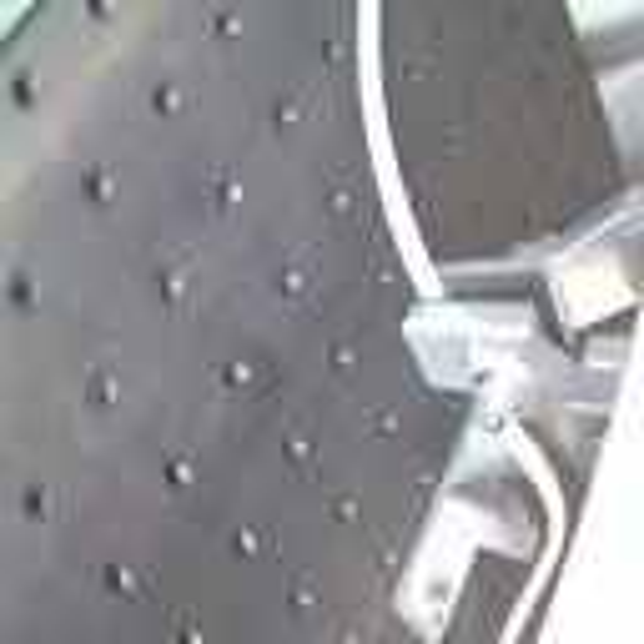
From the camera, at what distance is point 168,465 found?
0.123m

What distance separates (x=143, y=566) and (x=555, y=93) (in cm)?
22.8

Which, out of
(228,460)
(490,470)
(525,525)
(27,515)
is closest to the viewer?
(27,515)

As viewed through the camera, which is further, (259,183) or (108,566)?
(259,183)

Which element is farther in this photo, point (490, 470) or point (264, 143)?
point (490, 470)

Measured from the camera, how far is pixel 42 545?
104mm

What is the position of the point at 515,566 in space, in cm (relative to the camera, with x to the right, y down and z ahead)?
(8.4, 7.7, 21.0)

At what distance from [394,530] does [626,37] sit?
2.889 ft

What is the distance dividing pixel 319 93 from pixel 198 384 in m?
0.070

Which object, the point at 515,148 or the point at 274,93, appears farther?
the point at 515,148

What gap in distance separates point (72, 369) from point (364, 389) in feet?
0.275

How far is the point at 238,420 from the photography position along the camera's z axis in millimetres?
133

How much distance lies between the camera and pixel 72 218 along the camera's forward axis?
0.108 m

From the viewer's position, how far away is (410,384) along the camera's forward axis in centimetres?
16.9

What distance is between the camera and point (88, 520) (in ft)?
0.363

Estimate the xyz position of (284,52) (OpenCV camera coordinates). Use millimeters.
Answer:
(-10, -56, 140)

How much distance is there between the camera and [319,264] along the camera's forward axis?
148mm

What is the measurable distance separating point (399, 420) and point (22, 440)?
0.361ft

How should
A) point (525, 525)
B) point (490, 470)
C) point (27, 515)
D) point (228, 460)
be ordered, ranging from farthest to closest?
point (490, 470) > point (525, 525) > point (228, 460) > point (27, 515)

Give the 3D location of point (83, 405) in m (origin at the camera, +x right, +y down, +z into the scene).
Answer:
(-0.052, 0.013, 0.110)

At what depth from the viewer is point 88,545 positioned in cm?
11.1

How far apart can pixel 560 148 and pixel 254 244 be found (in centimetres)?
16.8

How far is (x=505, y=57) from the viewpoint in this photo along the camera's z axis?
203 millimetres
